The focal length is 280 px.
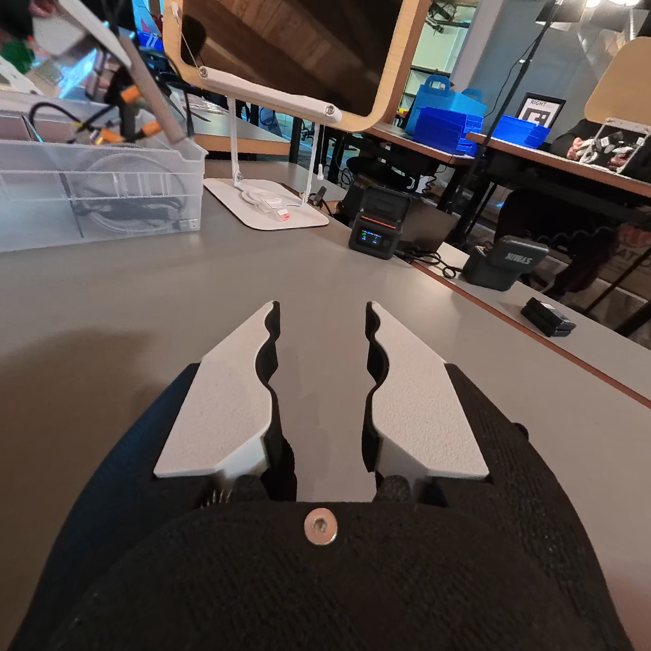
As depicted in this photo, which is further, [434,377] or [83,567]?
[434,377]

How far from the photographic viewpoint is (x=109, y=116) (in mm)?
374

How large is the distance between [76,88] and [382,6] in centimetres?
41.8

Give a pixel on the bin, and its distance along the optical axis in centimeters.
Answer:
[94, 195], 29.6 centimeters

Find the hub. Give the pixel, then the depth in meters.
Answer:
(151, 94), 0.340 meters

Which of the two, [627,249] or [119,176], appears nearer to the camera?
[119,176]

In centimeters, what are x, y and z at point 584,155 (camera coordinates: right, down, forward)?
(110.8, -72.8, 123.8)

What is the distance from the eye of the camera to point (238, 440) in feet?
0.23

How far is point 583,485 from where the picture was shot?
230 mm

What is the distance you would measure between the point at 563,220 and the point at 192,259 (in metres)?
1.76

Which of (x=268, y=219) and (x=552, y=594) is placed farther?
(x=268, y=219)

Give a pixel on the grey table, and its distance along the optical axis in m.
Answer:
(167, 283), 0.303 m

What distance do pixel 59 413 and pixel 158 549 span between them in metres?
0.20

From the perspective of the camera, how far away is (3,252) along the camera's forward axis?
0.28m

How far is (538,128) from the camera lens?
1503mm

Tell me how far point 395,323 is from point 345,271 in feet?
1.00

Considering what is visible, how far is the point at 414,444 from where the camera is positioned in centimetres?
6.8

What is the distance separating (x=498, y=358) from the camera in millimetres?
335

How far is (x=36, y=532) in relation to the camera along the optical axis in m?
0.14

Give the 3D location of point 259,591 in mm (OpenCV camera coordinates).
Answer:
(-10, 40, 42)
